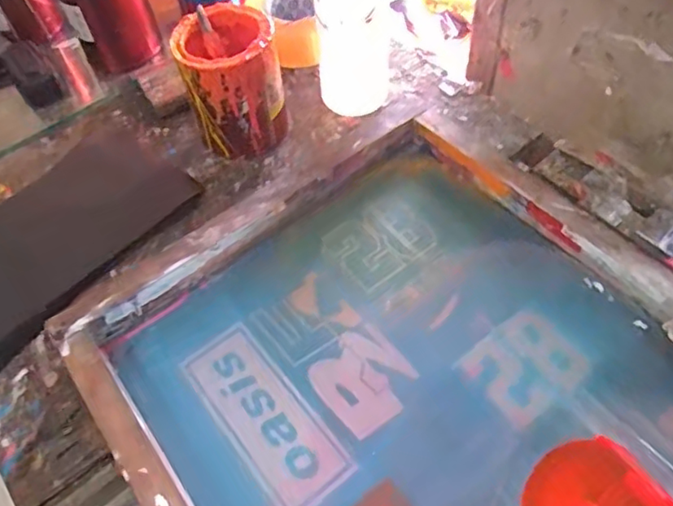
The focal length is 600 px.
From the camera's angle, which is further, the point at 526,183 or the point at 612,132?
the point at 612,132

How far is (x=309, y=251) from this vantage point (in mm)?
590

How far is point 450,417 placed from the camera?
505mm

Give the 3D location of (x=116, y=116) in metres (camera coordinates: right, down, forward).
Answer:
(-0.283, -0.175, 0.745)

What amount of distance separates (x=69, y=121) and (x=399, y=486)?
0.587 meters

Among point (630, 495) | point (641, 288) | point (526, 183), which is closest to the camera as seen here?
point (630, 495)

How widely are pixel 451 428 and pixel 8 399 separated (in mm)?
392

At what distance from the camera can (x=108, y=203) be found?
688 millimetres

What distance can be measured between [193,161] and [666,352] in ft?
1.703

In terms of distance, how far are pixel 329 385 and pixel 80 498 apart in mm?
221

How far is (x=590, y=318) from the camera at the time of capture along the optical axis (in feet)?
1.808

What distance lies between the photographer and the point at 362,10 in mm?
603

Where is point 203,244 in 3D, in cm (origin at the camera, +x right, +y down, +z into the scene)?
(-12.8, -0.8, 56.8)

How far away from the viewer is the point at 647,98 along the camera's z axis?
64.9 centimetres

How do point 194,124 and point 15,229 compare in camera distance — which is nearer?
point 15,229

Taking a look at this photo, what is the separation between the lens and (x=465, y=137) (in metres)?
0.655

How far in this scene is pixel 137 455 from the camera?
45.6 centimetres

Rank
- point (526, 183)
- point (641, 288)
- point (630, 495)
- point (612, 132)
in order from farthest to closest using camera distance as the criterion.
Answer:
point (612, 132), point (526, 183), point (641, 288), point (630, 495)

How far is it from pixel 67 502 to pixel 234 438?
0.143 meters

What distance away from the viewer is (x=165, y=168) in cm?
70.5

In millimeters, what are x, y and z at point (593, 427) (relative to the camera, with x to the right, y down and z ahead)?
(205, 138, 497)

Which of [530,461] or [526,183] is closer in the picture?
[530,461]

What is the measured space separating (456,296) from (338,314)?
11.2 cm
